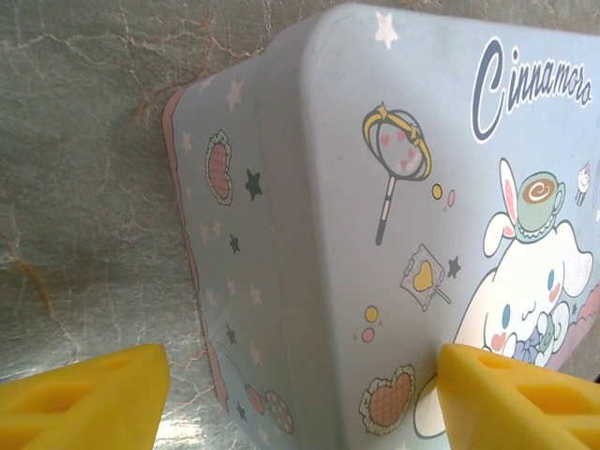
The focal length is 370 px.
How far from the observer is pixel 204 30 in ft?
0.392

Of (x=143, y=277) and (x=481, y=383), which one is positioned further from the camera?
(x=143, y=277)

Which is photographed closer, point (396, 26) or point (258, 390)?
point (396, 26)

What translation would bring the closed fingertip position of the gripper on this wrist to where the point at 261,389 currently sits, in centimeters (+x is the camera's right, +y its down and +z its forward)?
(-1.0, 0.9, 0.5)

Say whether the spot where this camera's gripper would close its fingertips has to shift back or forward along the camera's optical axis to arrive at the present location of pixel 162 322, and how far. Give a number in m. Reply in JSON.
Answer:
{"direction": "forward", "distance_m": 0.030}

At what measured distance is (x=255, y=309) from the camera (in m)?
0.091

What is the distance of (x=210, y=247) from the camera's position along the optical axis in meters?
0.107

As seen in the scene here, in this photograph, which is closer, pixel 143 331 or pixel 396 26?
pixel 396 26

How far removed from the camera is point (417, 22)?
70mm

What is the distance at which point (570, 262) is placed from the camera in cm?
14.2

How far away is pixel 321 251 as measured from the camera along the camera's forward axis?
64mm

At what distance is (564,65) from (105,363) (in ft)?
0.487

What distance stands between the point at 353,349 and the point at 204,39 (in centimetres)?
10.6

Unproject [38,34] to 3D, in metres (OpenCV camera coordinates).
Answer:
(-0.066, -0.049, 0.094)

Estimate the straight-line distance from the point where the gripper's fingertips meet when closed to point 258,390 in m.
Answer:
0.017

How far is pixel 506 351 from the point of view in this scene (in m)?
0.117

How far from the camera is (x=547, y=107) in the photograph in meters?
0.107

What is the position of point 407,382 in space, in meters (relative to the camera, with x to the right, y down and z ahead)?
(0.025, 0.036, 0.083)

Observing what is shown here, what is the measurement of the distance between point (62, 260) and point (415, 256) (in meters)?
0.095

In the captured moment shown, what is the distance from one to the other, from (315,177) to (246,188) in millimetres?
24

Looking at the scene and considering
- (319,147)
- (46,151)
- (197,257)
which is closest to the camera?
(319,147)

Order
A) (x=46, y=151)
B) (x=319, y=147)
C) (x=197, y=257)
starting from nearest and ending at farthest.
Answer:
(x=319, y=147) < (x=46, y=151) < (x=197, y=257)

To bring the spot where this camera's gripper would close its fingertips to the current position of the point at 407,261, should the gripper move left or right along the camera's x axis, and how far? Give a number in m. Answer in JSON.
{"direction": "right", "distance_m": 0.022}

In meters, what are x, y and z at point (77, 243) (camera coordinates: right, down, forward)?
(-0.063, 0.005, 0.105)

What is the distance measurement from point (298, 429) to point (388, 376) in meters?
0.025

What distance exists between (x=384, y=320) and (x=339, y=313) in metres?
0.013

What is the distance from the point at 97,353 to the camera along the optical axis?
0.112 meters
